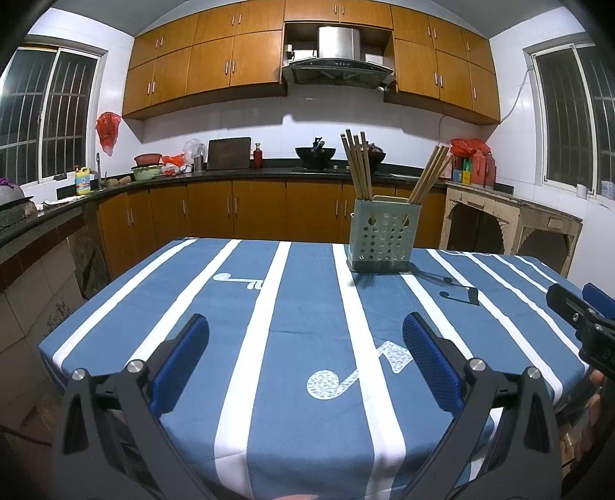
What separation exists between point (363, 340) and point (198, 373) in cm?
19.9

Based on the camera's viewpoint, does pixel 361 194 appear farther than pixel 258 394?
Yes

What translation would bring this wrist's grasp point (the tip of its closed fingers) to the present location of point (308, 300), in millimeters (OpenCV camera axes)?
(2, 42, 232)

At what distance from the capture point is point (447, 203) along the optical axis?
1456mm

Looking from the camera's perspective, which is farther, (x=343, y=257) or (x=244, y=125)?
(x=244, y=125)

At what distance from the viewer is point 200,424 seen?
153 millimetres

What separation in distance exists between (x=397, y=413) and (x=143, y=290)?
41.8 cm

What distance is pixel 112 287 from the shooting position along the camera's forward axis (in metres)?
0.331

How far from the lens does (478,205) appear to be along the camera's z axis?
107.9 centimetres

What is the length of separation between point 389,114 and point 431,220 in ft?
3.528

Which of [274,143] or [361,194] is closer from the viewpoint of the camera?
[361,194]

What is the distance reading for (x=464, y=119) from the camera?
5.573 feet

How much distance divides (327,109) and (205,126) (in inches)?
46.22

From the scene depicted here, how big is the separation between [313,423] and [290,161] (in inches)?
82.09

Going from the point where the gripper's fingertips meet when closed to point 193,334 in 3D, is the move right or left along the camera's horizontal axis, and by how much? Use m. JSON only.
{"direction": "left", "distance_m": 0.054}

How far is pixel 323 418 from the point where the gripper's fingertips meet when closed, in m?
0.125

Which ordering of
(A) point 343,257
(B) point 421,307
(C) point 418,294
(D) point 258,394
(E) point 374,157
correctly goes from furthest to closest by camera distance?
(E) point 374,157
(A) point 343,257
(C) point 418,294
(B) point 421,307
(D) point 258,394

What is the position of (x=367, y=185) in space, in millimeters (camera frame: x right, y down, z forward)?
(104, -112, 390)

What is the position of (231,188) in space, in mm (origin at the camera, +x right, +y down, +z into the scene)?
(-532, -441, 1566)

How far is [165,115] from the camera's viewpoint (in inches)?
73.39

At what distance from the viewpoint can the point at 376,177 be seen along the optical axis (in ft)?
4.962

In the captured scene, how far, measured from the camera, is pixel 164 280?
1.260 feet

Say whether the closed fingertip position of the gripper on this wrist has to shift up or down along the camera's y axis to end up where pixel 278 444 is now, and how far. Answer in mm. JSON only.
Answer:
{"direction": "down", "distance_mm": 126}

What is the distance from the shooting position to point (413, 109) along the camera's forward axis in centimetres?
178.7

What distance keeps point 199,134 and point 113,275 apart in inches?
60.00

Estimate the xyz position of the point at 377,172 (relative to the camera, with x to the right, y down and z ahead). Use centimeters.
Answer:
(64.5, -71.9, 201.1)

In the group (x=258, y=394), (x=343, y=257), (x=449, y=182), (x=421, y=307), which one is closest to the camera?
(x=258, y=394)
